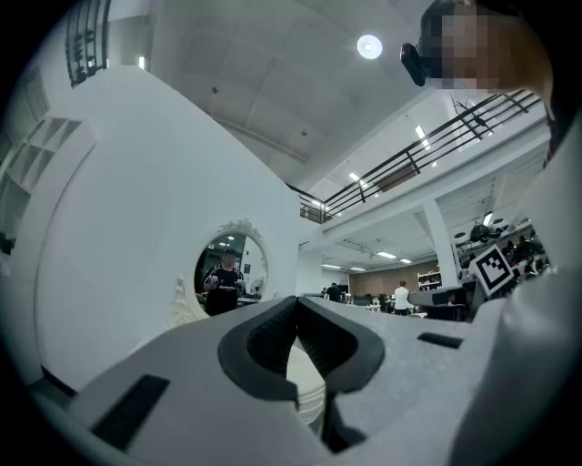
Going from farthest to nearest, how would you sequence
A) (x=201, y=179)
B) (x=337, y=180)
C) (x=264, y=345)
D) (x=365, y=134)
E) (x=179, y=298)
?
(x=337, y=180) → (x=365, y=134) → (x=201, y=179) → (x=179, y=298) → (x=264, y=345)

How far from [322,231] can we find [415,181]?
233.5cm

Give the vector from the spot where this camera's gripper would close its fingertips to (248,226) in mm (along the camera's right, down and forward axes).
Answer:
(-298, -86, 771)

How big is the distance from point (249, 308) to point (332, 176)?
551.4 cm

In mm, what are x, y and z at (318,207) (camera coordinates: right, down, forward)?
(749, -694, 3873)

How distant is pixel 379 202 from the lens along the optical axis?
2.337 metres

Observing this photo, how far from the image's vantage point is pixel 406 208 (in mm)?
1955

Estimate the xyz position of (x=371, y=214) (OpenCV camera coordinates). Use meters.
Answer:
(1.572, -0.336, 2.514)

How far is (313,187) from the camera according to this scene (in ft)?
17.778

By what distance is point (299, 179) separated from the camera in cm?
554.4

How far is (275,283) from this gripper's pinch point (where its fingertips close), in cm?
83.6

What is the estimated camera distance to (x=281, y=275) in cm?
94.8

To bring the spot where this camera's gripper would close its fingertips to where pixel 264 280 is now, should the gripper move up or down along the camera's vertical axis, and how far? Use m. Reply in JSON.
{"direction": "down", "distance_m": 0.289}

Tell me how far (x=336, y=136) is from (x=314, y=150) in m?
0.922

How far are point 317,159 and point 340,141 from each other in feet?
3.391

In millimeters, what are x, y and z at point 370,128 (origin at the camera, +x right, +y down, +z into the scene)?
(2197, -2894, 3039)

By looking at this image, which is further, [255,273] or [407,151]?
[407,151]

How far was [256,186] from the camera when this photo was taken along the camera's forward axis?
1065mm

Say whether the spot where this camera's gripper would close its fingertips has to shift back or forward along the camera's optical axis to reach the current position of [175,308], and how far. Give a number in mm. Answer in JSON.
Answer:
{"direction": "forward", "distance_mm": 426}

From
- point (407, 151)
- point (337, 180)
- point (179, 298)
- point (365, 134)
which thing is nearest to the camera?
point (179, 298)

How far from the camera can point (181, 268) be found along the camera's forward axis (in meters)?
0.615

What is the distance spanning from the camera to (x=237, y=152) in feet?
3.513

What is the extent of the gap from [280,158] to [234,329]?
18.545ft

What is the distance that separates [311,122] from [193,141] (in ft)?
13.021

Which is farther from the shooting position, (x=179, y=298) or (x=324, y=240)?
(x=324, y=240)

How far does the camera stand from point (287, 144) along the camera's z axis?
4336 mm

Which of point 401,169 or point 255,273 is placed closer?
point 255,273
